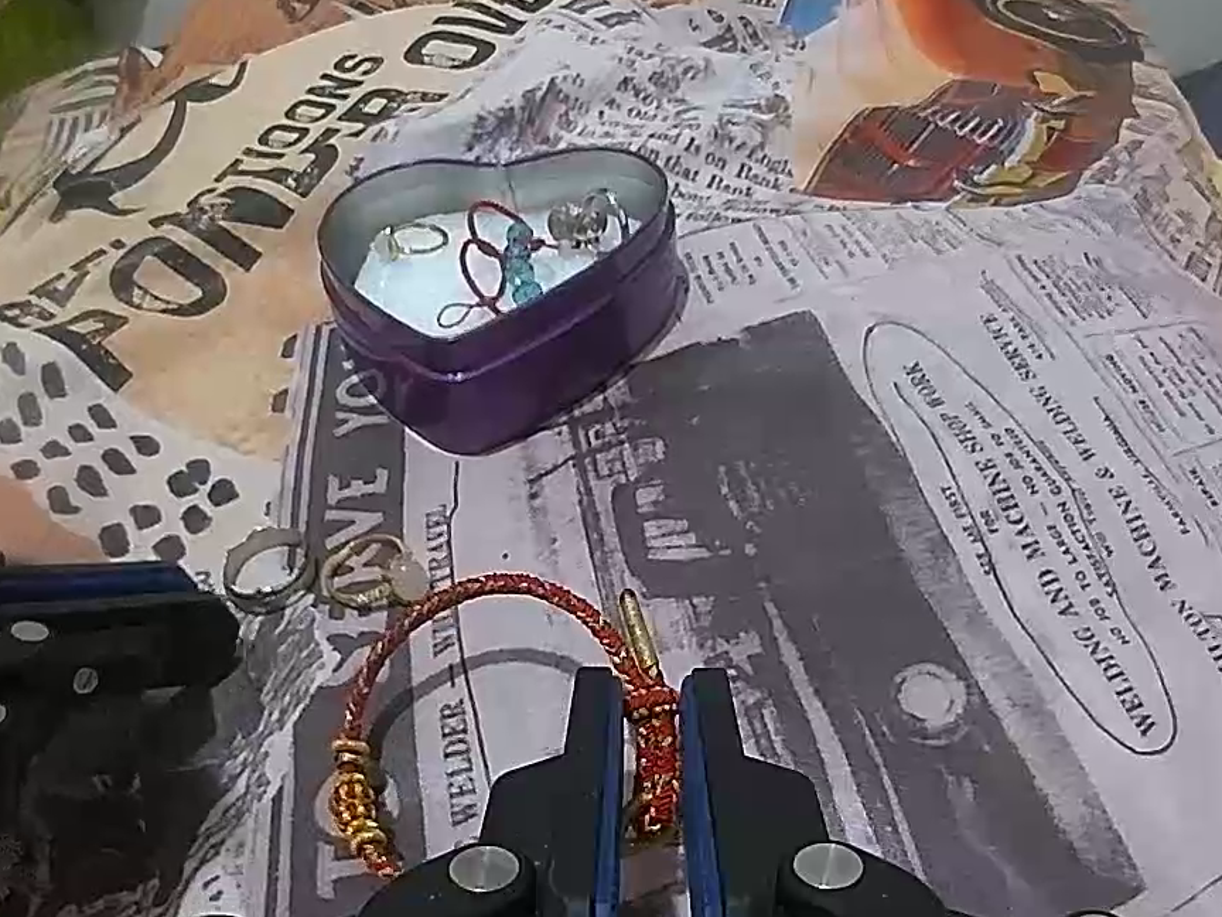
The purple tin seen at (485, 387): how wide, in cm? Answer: 9.0 cm
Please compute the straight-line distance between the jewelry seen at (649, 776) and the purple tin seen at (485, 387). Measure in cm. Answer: 10.6 cm
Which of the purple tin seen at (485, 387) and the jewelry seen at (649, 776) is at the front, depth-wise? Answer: the jewelry
